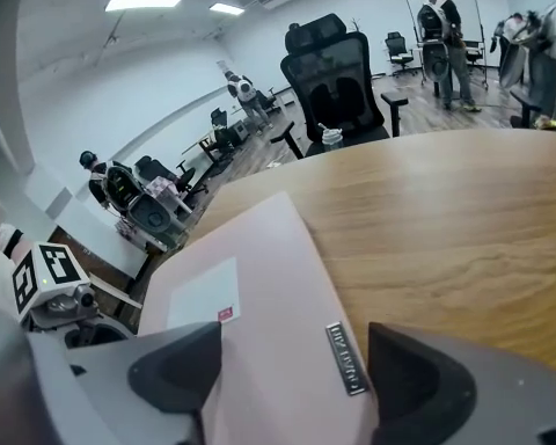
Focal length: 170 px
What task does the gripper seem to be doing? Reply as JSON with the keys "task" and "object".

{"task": "gripping or handling an object at a table", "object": "flat pale pink item with a dark label"}

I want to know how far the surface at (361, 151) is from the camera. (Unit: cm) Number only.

24.6

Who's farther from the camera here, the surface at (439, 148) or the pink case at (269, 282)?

surface at (439, 148)

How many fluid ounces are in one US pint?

There are 16 US fluid ounces in one US pint.

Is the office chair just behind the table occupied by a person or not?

No person is sitting in it

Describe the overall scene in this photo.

A gripper's jaws are around a flat pale pink item at a wooden table, with a black mesh office chair just behind it. The room has white walls, ceiling lights and a wood-look floor. Several people wearing bulky gear on their backs are standing around in the background, near more chairs.

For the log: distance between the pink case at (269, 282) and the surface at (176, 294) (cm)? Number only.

8.4

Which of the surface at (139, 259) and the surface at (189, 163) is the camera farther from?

surface at (189, 163)

